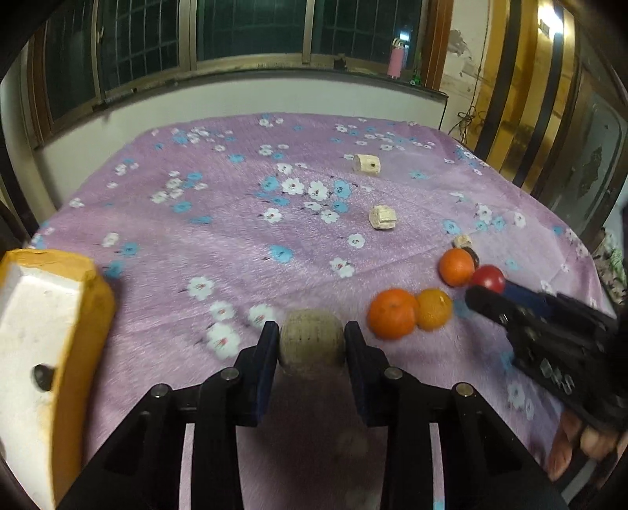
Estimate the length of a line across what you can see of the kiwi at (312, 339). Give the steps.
Actual size: about 3.1 cm
Edges: (312, 309), (312, 376)
Size in pixels = 376 - 309 = 67 px
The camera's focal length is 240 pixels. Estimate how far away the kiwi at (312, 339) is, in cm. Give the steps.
Distance from the camera = focal length * actual size / size in pixels = 240 * 3.1 / 67 = 11.1 cm
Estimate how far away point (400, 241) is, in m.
0.21
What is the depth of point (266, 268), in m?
0.18
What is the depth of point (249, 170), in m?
0.27
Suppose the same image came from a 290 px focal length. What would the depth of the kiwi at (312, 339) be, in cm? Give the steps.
Distance from the camera = focal length * actual size / size in pixels = 290 * 3.1 / 67 = 13.4 cm
